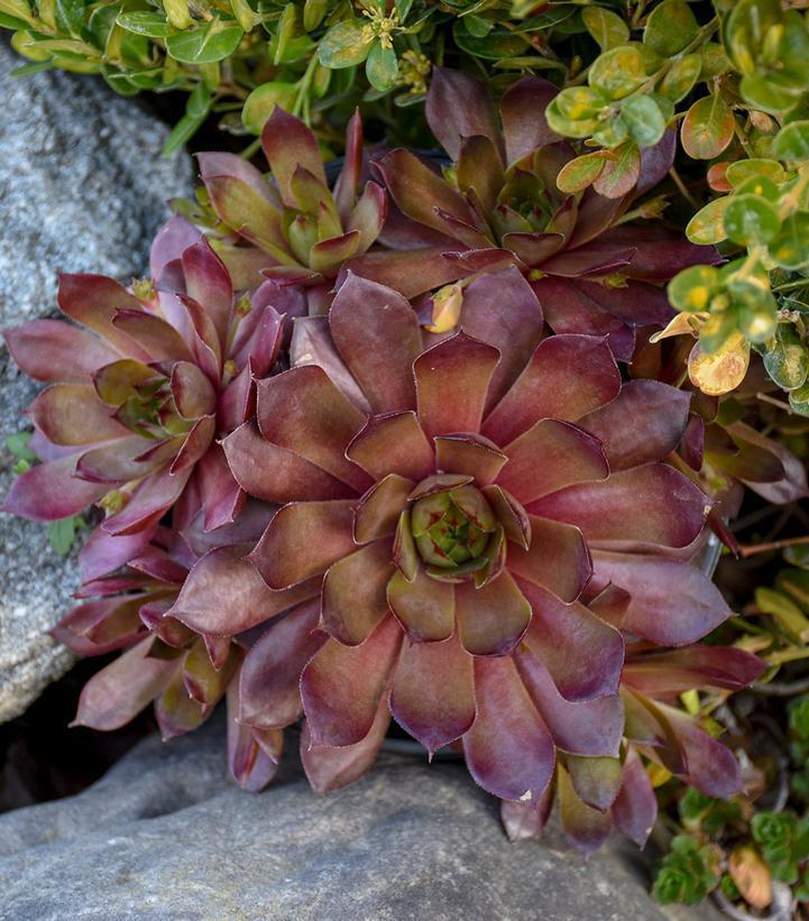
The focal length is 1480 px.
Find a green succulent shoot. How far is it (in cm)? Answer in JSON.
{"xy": [687, 872], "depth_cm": 43.8}
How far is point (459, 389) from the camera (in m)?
0.36
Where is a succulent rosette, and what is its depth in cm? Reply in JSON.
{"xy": [470, 555], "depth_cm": 37.9}
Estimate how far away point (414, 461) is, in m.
0.37
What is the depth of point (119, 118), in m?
0.47
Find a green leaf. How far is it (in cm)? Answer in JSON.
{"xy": [205, 43], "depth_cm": 37.5}
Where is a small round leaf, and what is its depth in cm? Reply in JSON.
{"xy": [707, 128], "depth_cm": 35.1}
